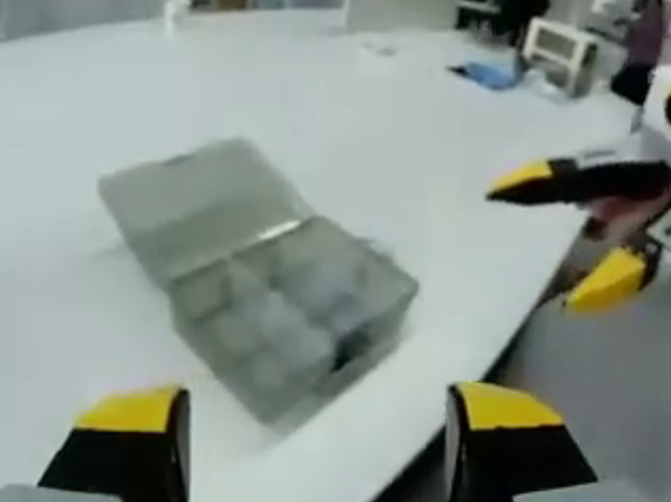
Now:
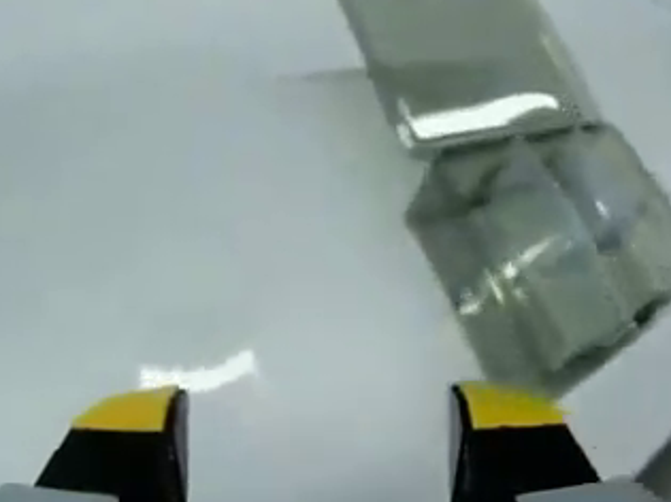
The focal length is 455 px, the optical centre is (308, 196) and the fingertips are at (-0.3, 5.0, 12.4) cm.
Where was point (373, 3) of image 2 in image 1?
[123, 191]
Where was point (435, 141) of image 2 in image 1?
[176, 276]
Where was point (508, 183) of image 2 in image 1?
[239, 289]
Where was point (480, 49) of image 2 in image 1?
[210, 198]
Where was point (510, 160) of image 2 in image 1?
[231, 274]
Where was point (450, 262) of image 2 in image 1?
[204, 352]
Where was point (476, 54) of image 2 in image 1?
[207, 202]
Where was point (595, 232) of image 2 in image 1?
[306, 308]
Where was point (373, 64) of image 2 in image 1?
[131, 235]
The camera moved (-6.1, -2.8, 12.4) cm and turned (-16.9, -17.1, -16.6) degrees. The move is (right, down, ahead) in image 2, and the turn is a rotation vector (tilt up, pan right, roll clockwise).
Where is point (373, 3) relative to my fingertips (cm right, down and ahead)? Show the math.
Same point in image 1: (123, 191)
Lens distortion: too large to triangulate
Depth ~ 24.2 cm
Right of the camera ~ 3.7 cm
Down from the camera ~ -11.1 cm
Offset = (right, down, depth) - fingertips = (3.7, -11.1, 24.2) - (-0.3, 5.0, 12.4) = (4.0, -16.1, 11.8) cm
Between the fingers? no
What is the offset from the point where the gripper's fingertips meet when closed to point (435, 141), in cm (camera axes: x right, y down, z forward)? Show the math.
Same point in image 1: (176, 276)
Lens distortion: too large to triangulate
Depth ~ 21.8 cm
Right of the camera ~ 6.3 cm
Down from the camera ~ -2.7 cm
Offset = (right, down, depth) - fingertips = (6.3, -2.7, 21.8) - (-0.3, 5.0, 12.4) = (6.6, -7.7, 9.4) cm
Between the fingers? no
